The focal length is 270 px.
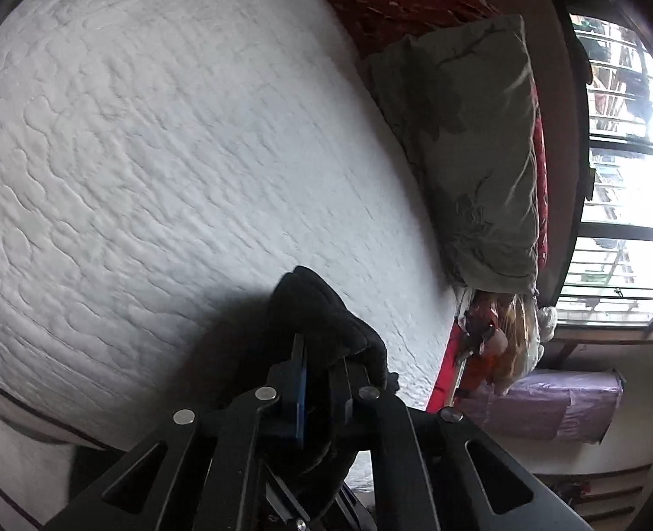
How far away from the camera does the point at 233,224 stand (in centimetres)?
17.6

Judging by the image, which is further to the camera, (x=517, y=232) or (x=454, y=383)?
(x=454, y=383)

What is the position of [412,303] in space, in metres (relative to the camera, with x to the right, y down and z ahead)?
(0.149, 0.066, 0.440)

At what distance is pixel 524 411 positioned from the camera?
1254 mm

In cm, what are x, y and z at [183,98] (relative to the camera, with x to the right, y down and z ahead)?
(-9.6, -11.4, 13.4)

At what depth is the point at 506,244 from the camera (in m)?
0.478

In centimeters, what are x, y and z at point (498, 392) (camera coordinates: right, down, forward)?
(95.4, 68.8, 110.9)

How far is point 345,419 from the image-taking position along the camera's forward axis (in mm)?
72

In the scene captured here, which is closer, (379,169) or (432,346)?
(379,169)

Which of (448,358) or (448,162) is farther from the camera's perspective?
(448,358)

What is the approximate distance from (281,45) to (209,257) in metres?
0.218

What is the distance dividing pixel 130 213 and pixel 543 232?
2.484ft

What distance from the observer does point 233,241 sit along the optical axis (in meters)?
0.176

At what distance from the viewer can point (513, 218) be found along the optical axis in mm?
420

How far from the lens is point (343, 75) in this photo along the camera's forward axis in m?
0.275

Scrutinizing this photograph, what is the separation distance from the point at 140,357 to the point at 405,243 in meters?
0.379

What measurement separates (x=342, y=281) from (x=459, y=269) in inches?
18.17

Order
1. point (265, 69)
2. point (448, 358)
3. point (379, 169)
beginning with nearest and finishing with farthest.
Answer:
point (265, 69), point (379, 169), point (448, 358)

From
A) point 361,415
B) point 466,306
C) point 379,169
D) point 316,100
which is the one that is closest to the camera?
point 361,415

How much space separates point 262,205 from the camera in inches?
7.66

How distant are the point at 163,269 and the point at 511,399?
2030mm

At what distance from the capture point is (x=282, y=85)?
20.1 cm

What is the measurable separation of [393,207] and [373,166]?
0.236ft
